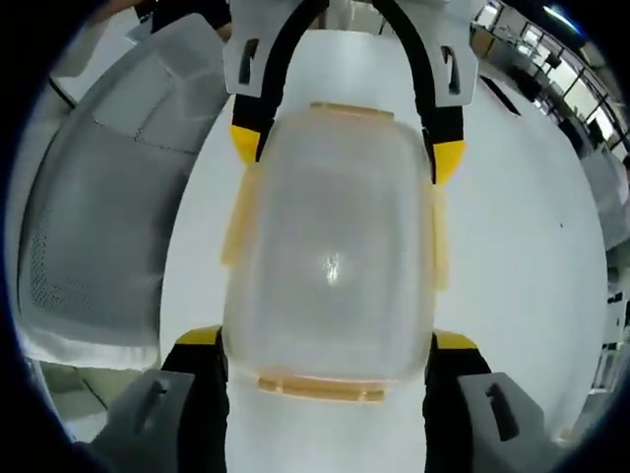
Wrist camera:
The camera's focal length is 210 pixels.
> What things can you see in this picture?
A cloudy plastic container with yellowish clips, black and grey gripper fingers with yellow parts, a white table, a grey mesh chair and an office-like background.
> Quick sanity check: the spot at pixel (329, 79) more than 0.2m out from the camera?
Yes.
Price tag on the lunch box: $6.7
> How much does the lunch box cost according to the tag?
The lunch box costs $6.7.
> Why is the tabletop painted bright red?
The tabletop isn't red; it's white.
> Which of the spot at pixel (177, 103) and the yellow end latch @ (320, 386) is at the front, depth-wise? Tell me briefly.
The yellow end latch @ (320, 386), it seems.
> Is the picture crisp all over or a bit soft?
A bit soft and blurry.
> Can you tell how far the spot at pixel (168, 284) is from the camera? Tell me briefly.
Looks like 0.162m.
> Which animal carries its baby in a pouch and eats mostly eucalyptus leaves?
That would be the koala.
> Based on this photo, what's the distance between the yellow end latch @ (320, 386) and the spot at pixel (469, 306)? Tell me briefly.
approx 0.154m
